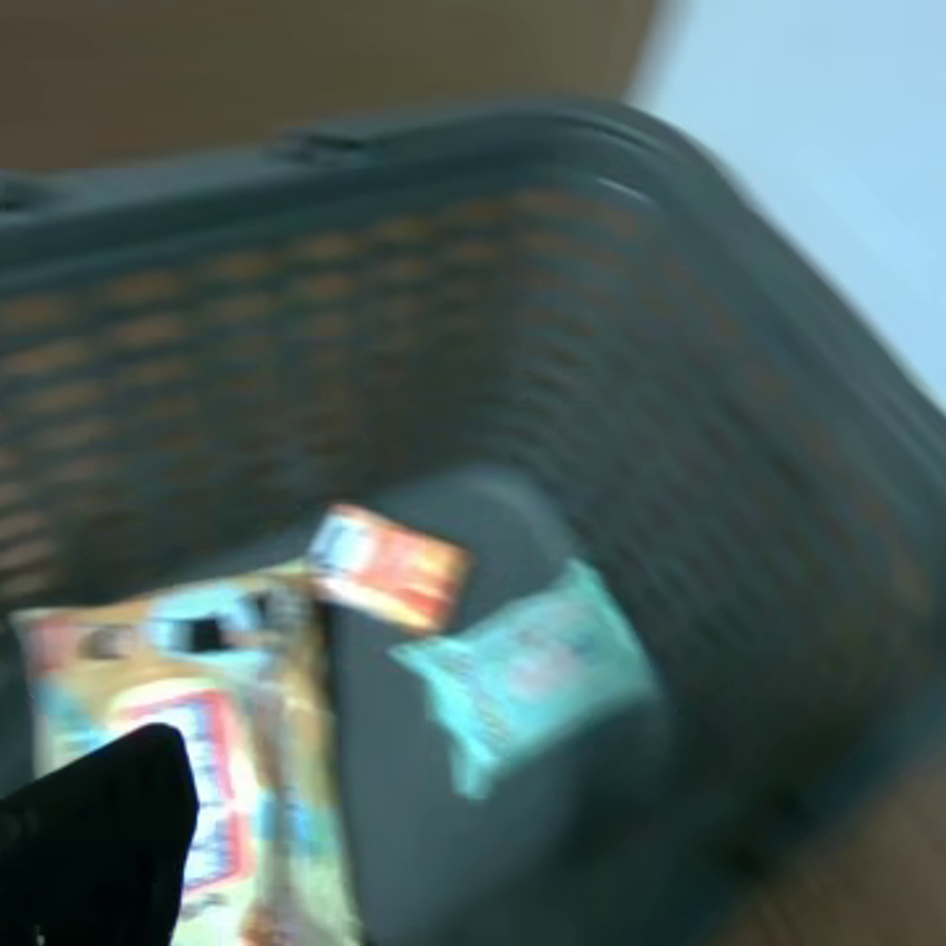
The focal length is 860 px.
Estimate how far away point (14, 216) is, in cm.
26.8
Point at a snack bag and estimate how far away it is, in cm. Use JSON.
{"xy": [193, 658], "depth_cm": 39.8}
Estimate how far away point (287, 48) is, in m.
0.49
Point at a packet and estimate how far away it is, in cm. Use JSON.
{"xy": [545, 668], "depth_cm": 46.9}
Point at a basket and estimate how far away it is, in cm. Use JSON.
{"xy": [101, 363], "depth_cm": 32.6}
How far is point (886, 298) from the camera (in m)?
0.65
